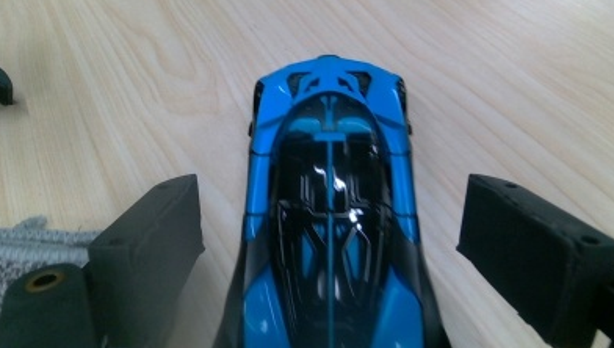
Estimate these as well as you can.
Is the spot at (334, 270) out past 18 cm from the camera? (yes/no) No
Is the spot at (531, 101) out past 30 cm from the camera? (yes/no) No
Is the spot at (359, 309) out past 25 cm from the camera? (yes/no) No
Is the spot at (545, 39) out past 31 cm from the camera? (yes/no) No
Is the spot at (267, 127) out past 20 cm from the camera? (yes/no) No
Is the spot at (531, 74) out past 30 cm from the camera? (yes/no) No
